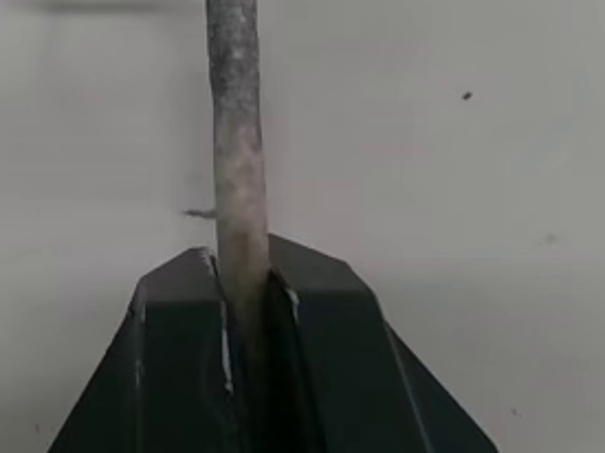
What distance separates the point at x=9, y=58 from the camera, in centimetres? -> 11.0 centimetres
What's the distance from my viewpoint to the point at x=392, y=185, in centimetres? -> 11.0 centimetres
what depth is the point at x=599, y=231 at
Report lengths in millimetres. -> 115 millimetres
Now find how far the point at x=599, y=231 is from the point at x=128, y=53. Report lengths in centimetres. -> 6.4 centimetres
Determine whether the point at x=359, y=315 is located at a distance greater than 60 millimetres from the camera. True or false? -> True
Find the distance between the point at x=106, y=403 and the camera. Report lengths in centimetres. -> 7.0 centimetres
